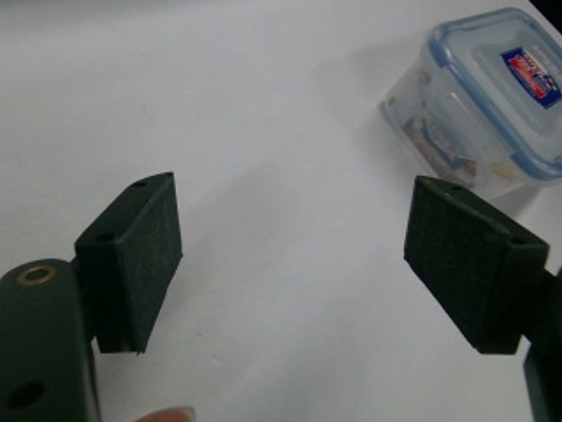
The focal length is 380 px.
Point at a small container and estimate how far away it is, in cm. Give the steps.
Location: (503, 97)
Endpoints: (428, 35), (559, 177)
Apparent size = √((559 - 428)² + (177 - 35)²) = 193 px
Actual size ≈ 8.8 cm
Depth = focal length · actual size / apparent size = 380 · 8.8 / 193 = 17.3 cm
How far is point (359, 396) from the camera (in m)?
0.139
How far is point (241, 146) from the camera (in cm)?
17.0
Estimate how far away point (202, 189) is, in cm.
15.2
